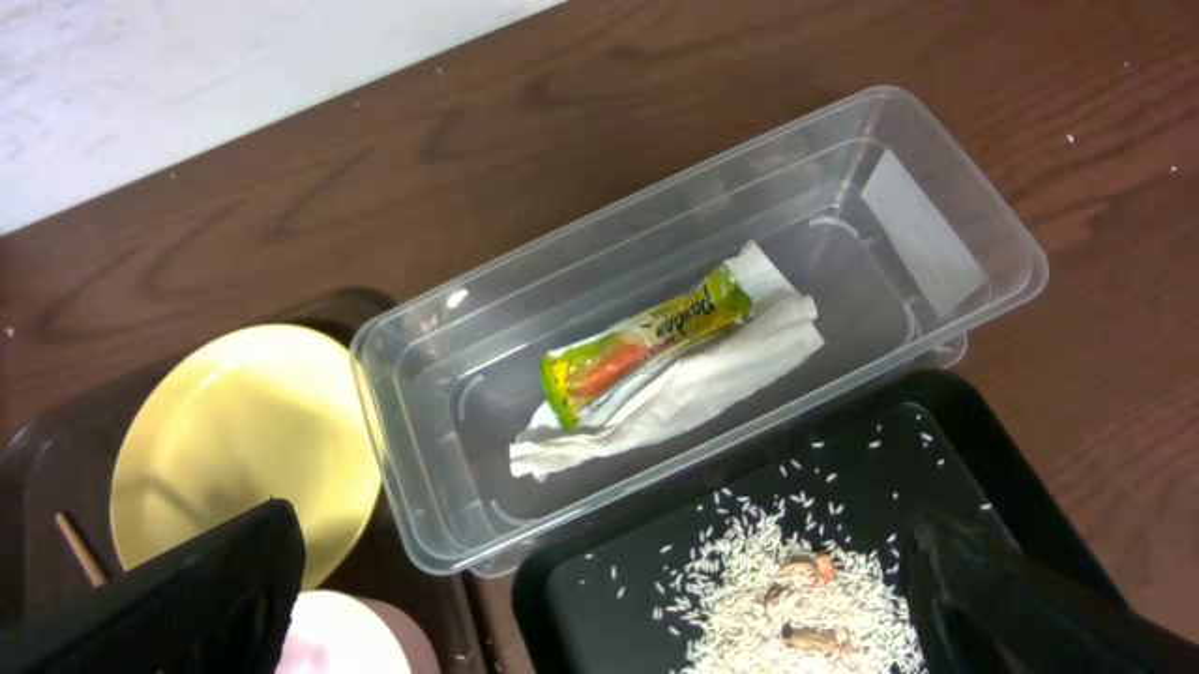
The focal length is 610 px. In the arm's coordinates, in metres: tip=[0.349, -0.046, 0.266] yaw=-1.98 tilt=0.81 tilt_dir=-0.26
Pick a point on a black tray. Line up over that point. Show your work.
Black tray: pixel (956, 468)
Going straight down, the gripper lands at: (668, 568)
Error right in the picture ≈ 0.165 m
Error up in the picture ≈ 0.053 m
Picture right, in the arm's axes = (cos(yaw), sin(yaw)) = (cos(-1.98), sin(-1.98)) = (-0.398, -0.917)
Picture up, in the arm's axes = (-sin(yaw), cos(yaw)) = (0.917, -0.398)
Move = error right × picture right + error up × picture up = 0.165 × (-0.398, -0.917) + 0.053 × (0.917, -0.398) = (-0.017, -0.172) m
New position = tip + move = (0.349, -0.046) + (-0.017, -0.172) = (0.332, -0.218) m
Length of the move = √((-0.017)² + (-0.172)²) = 0.173 m
Lined up before moving (within 0.02 m)? 0.173 ≥ 0.02, so no
